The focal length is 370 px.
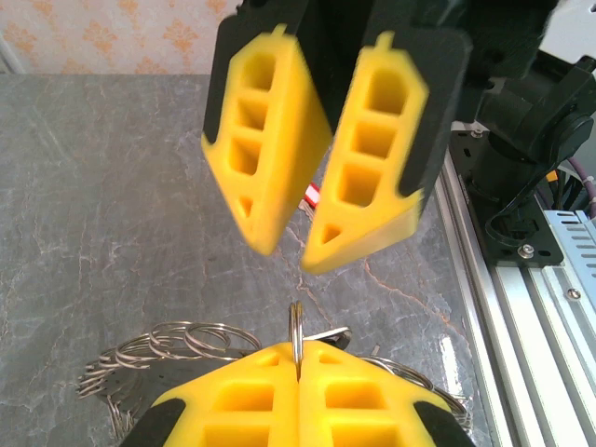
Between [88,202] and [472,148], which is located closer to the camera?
[88,202]

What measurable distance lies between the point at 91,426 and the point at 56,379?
0.052m

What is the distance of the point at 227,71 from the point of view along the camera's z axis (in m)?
0.108

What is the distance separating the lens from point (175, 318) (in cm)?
32.0

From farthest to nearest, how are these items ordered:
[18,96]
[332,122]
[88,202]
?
[18,96]
[88,202]
[332,122]

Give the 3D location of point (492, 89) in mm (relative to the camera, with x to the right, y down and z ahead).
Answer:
(72, -49, 131)

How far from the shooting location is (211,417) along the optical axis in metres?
0.060

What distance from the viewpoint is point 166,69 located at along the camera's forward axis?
0.654 m

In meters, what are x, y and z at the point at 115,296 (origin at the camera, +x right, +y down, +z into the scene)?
(-0.163, 0.066, 0.335)

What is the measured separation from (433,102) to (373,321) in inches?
10.01

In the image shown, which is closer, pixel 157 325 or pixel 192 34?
pixel 157 325

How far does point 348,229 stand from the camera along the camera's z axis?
9.8 centimetres

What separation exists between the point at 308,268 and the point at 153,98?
53.4cm

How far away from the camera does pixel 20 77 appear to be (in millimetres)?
602

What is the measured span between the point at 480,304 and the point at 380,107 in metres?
0.284

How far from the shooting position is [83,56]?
2.125ft

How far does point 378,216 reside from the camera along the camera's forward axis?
94mm
